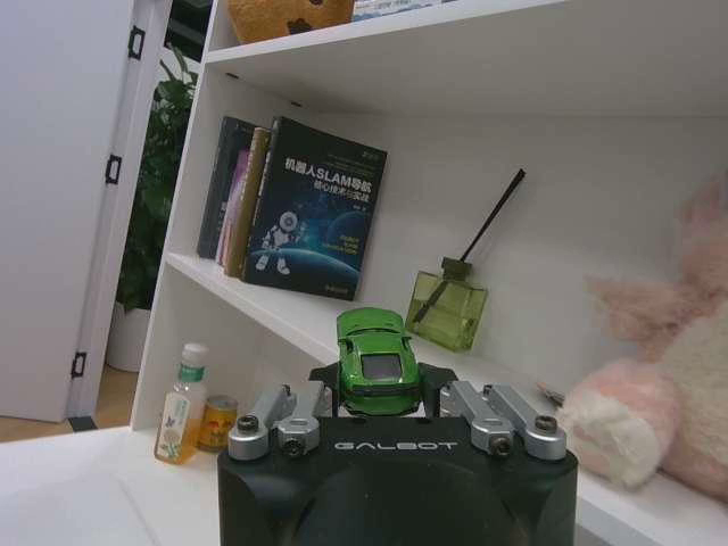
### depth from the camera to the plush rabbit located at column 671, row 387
about 326 mm

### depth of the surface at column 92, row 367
about 2094 mm

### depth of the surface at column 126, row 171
about 2019 mm

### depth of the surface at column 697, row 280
about 368 mm

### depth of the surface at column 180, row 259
about 747 mm

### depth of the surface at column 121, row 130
about 1989 mm

